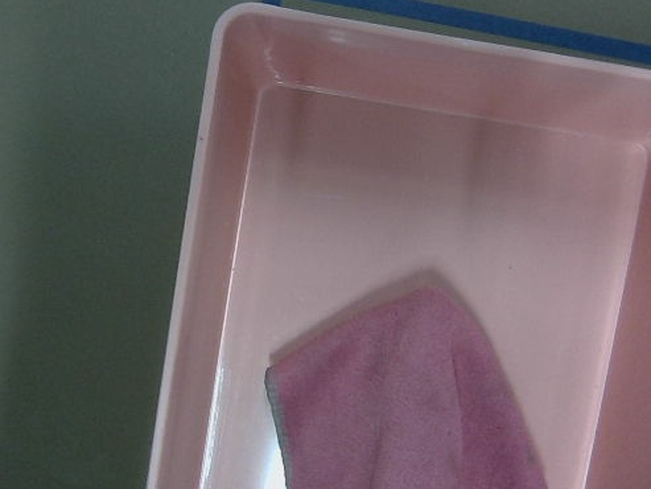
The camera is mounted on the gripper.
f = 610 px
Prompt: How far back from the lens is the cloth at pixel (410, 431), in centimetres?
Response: Approximately 32 centimetres.

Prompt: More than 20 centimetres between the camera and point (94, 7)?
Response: Yes.

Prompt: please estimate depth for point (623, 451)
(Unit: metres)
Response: Approximately 0.33 metres.

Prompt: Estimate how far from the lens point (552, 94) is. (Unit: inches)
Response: Approximately 11 inches.

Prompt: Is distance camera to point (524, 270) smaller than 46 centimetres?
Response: Yes.

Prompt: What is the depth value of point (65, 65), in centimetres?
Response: Approximately 33 centimetres.

